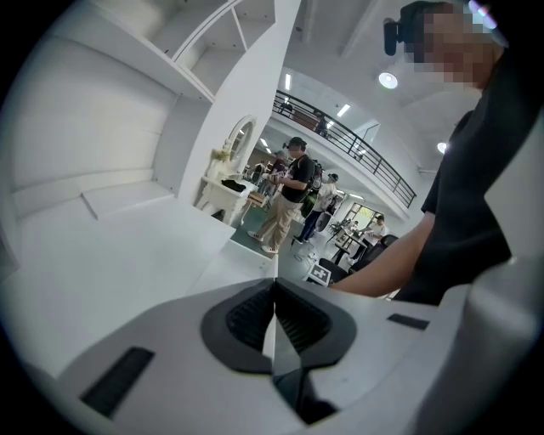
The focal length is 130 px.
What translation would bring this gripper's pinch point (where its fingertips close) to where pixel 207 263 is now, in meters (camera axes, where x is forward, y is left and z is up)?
(0.265, 0.217, -0.092)

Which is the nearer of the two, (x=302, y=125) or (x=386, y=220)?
(x=302, y=125)

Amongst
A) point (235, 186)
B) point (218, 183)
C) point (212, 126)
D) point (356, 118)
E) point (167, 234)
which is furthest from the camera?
point (356, 118)

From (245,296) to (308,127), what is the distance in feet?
15.74

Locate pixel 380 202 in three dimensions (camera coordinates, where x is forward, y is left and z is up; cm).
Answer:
(469.7, -475.4, 71.4)

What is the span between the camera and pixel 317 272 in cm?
35.3

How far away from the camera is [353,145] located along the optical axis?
376.9cm

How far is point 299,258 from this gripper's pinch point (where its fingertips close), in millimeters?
2530

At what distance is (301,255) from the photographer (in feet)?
8.62

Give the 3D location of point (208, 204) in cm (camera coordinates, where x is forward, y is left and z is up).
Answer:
(136.6, 73.0, 16.4)

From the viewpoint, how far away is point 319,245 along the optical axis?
141.25 inches

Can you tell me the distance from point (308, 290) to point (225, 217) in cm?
128.3

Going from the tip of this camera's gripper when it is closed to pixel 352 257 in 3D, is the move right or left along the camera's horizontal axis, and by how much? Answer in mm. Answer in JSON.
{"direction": "right", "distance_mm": 2223}

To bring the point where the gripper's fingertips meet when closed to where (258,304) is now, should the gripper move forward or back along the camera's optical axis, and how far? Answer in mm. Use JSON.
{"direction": "back", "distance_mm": 26}

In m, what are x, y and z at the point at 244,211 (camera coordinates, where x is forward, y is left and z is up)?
(2.221, 0.502, 0.133)

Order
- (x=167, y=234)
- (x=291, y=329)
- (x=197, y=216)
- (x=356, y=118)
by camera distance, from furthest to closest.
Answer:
(x=356, y=118)
(x=197, y=216)
(x=167, y=234)
(x=291, y=329)

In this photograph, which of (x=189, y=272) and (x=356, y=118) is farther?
(x=356, y=118)

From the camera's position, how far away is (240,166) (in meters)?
1.88

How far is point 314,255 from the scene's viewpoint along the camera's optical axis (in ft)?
9.49

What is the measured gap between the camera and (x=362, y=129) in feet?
13.42

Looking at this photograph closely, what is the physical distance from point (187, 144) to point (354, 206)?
6.05 meters

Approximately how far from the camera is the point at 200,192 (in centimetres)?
124.3

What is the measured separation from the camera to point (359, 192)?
4.88 meters

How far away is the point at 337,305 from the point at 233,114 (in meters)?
1.45

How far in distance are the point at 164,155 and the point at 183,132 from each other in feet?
0.54

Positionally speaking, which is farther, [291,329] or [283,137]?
[283,137]

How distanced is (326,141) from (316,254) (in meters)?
3.44
